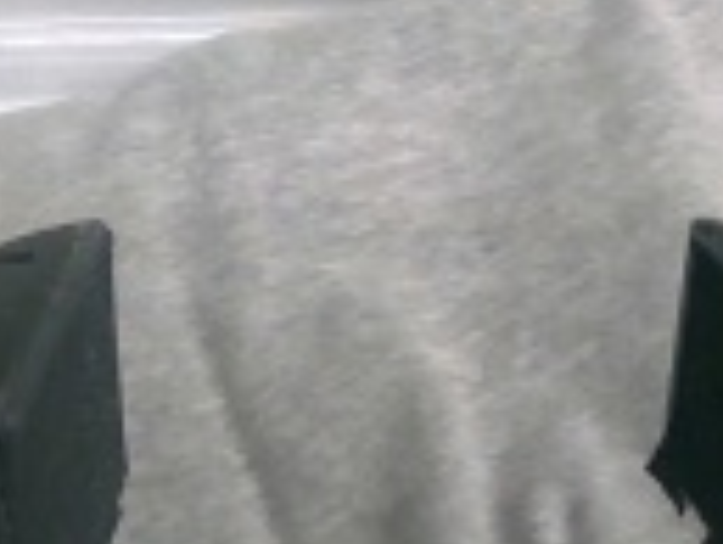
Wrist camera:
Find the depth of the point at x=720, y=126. 21 cm
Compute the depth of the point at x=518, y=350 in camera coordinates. 19 cm
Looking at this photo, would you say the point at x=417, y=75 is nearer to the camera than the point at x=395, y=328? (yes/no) No
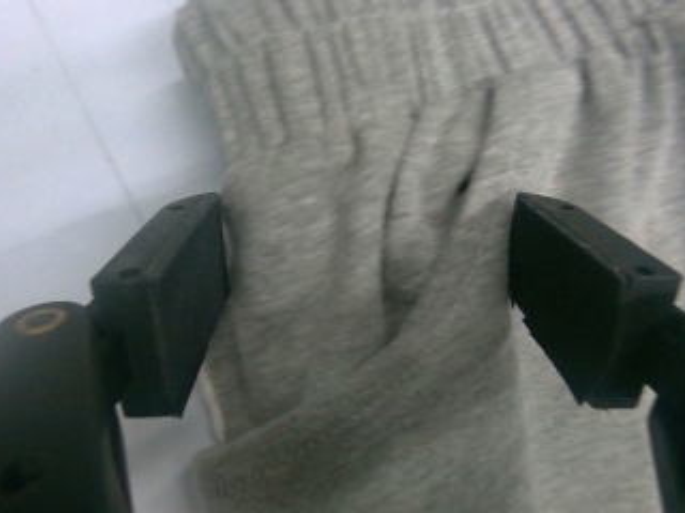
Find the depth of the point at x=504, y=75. 11 cm
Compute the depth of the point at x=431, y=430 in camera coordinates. 9 cm
